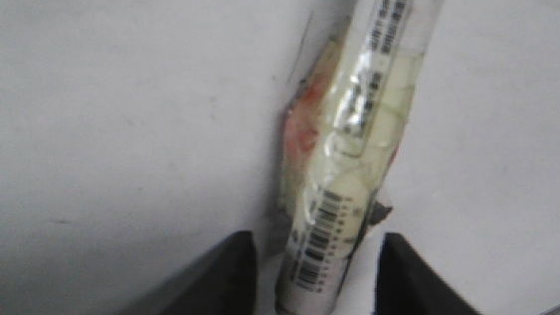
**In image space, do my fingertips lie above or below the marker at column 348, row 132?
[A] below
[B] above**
[A] below

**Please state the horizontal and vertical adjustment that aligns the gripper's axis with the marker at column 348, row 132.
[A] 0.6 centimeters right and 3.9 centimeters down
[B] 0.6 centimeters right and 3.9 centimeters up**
[B] 0.6 centimeters right and 3.9 centimeters up

